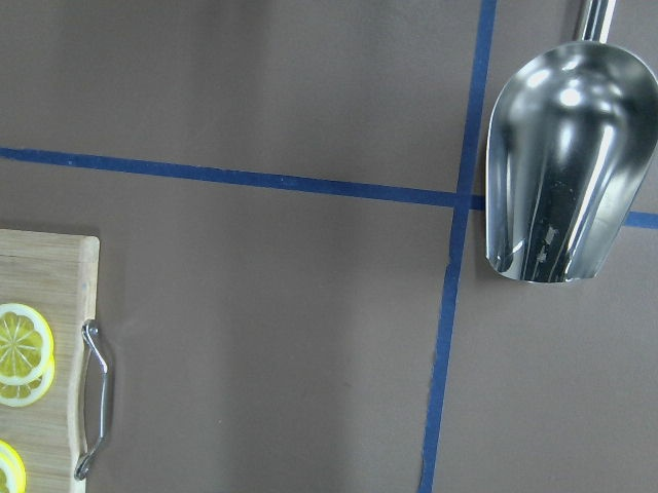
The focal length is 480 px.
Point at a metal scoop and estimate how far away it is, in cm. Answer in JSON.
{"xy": [560, 174], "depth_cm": 29.6}
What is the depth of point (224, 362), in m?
0.35
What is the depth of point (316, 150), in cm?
33.7
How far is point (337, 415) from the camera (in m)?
0.34
